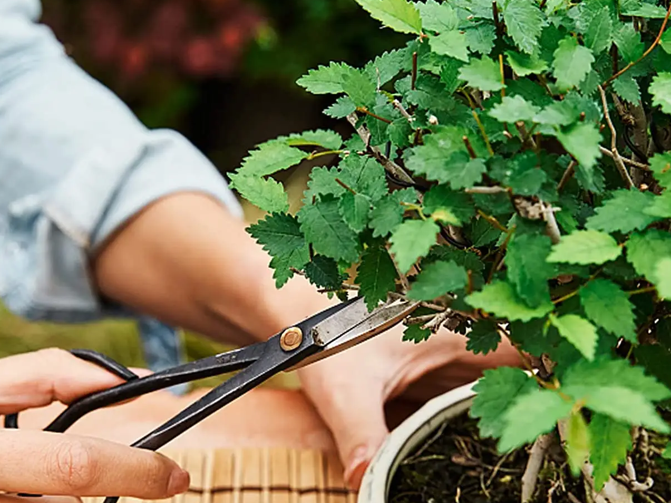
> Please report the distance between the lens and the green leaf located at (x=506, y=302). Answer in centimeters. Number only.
49
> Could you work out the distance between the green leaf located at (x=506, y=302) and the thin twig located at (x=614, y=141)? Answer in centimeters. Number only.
8
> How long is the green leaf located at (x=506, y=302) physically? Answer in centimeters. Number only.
3
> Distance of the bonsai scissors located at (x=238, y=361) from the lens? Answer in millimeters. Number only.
601
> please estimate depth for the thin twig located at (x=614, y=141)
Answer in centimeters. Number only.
52
